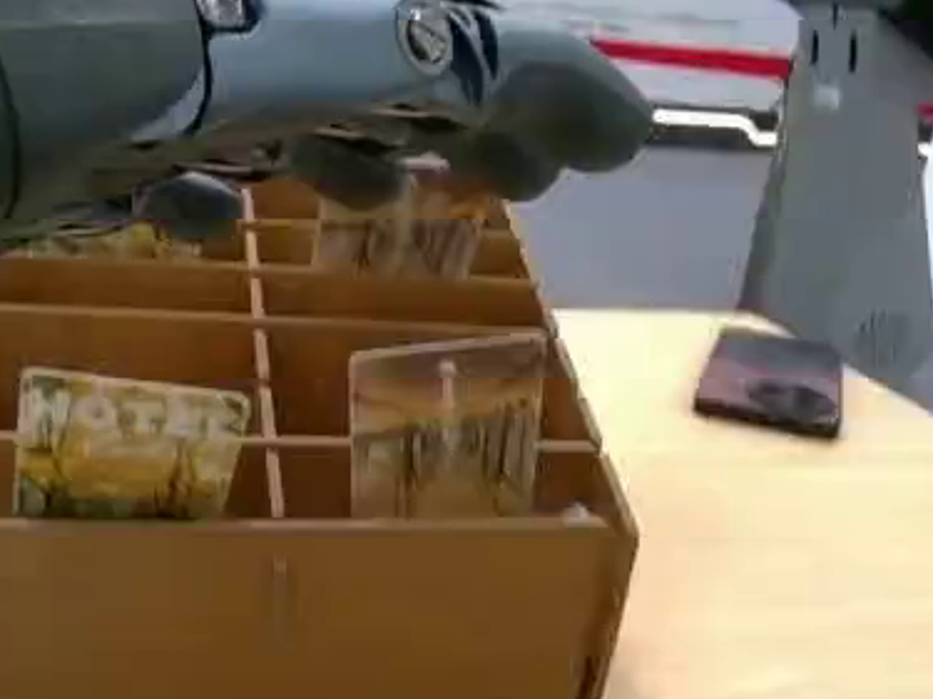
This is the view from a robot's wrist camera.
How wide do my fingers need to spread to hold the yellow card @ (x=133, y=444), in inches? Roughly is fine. 2 inches
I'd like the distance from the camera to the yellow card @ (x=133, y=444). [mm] 275 millimetres
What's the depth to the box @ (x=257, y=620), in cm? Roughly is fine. 30 centimetres
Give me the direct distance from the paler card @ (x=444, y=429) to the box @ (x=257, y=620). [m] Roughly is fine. 0.08 metres
